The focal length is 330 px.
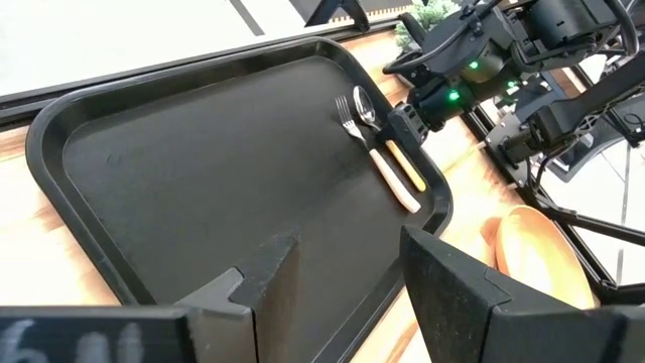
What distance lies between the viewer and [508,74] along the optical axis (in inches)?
14.30

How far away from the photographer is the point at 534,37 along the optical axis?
34.2 centimetres

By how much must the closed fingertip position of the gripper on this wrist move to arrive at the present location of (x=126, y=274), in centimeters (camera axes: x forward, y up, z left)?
(15.9, -5.6, 17.5)

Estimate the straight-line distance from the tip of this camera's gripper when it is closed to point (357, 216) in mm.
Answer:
328

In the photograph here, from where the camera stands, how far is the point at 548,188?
0.769m

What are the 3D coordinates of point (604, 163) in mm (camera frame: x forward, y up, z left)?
(3703, 232, -3205)

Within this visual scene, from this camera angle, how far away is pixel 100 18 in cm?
130.9

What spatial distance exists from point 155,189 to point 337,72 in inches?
13.71

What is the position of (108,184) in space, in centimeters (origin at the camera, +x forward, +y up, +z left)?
(29.7, 0.0, 19.9)

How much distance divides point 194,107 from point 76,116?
0.114 metres

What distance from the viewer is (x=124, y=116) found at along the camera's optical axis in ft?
1.083

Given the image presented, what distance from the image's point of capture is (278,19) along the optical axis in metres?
1.895

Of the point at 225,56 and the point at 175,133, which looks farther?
the point at 225,56

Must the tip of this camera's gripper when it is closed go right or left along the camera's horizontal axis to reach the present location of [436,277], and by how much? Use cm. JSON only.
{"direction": "right", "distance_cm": 1.8}

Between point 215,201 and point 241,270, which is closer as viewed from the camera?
point 241,270

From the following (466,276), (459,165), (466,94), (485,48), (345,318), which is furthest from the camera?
(459,165)

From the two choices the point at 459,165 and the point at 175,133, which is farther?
the point at 459,165

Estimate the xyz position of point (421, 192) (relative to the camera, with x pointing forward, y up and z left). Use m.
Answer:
(0.523, -0.013, -0.155)

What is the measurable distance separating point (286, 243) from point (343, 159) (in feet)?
1.247

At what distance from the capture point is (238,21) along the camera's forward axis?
171.0 centimetres

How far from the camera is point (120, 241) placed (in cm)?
28.4

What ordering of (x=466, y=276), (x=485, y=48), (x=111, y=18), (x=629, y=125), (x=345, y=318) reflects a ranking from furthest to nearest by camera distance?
(x=629, y=125)
(x=111, y=18)
(x=345, y=318)
(x=485, y=48)
(x=466, y=276)

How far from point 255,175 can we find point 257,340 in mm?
329

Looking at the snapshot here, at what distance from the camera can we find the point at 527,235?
2.113 ft

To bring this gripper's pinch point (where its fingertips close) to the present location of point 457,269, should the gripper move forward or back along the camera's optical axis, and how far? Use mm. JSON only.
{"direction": "back", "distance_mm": 36}

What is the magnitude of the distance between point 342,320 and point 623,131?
73.30 inches

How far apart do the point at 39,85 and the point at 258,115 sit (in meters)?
0.214
